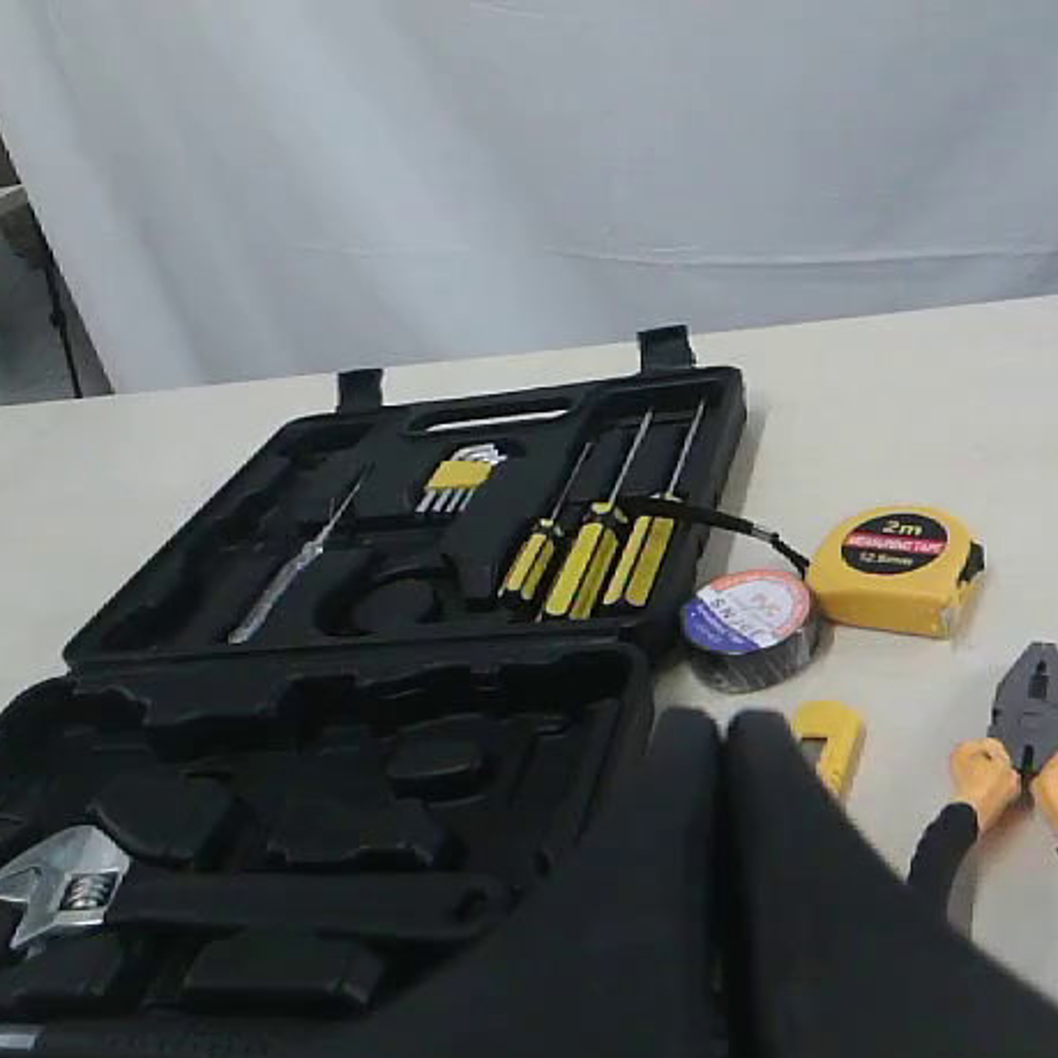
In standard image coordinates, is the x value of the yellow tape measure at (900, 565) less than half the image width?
no
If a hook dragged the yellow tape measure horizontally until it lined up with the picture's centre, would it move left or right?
left
